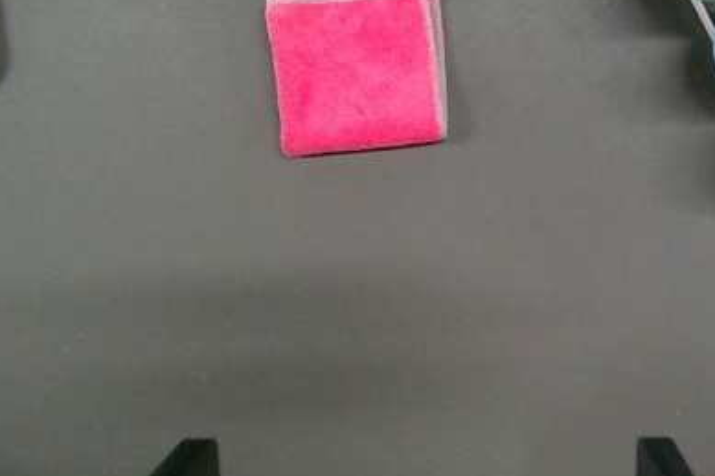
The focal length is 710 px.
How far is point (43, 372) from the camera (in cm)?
56.4
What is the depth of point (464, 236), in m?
0.542
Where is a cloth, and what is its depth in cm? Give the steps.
Location: (357, 65)
Edges: (274, 72), (446, 55)
Size in the image = sqrt((446 - 274)^2 + (72 - 55)^2) = 173 px
Real size: about 12.3 cm
Distance from the camera = focal length * real size / size in the image = 710 * 12.3 / 173 = 50.5 cm
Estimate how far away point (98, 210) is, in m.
0.541
